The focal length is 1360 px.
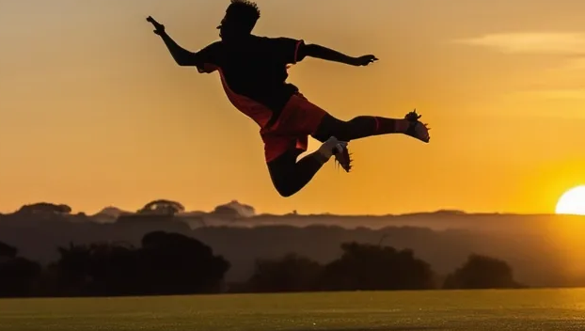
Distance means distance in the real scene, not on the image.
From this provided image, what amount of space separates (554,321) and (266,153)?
9910mm

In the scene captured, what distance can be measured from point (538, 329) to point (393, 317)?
18.8ft

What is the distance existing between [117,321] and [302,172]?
1190 cm

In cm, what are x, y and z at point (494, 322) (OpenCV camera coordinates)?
(426, 331, 2897)

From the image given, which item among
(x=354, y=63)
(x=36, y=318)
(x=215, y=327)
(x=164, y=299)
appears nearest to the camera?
(x=354, y=63)

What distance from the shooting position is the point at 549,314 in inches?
1240

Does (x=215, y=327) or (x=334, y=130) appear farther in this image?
(x=215, y=327)

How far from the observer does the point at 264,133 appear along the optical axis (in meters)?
22.0

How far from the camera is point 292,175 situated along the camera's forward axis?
2164 centimetres

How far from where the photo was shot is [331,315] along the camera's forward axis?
33.1 meters

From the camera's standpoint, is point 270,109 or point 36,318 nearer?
point 270,109

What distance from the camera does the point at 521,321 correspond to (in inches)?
1147

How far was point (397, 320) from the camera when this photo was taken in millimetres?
30581

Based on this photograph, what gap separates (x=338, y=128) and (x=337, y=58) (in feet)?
4.54

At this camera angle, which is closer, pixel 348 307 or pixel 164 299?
pixel 348 307

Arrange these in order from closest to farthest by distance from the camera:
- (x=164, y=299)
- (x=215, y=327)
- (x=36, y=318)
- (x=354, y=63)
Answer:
(x=354, y=63) → (x=215, y=327) → (x=36, y=318) → (x=164, y=299)

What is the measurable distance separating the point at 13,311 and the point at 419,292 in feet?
46.9

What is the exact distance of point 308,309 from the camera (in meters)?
35.9

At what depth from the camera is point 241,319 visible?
31891mm

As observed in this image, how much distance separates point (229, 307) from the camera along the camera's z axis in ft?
127

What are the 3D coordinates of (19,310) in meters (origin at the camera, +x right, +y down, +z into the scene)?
(-7.93, 4.22, 39.43)

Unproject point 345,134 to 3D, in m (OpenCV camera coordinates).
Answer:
(0.87, -0.50, 22.22)

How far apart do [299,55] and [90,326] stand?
1121 cm
